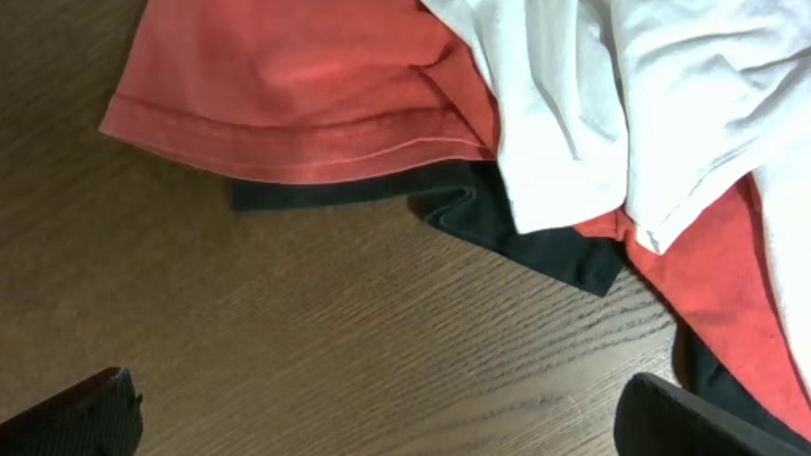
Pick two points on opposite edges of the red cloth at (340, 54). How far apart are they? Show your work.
Actual size ≈ 12.9 cm
Edge pixels: (131, 54), (468, 54)
Size in the image = 468 - 131 = 337 px
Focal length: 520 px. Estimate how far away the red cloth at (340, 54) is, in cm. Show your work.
Distance from the camera = focal length · actual size / size in the image = 520 · 12.9 / 337 = 19.9 cm
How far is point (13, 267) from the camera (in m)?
0.208
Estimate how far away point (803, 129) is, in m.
0.178
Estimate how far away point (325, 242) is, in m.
0.207
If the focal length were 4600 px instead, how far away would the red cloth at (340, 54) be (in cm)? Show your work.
Distance from the camera = focal length · actual size / size in the image = 4600 · 12.9 / 337 = 176.1 cm
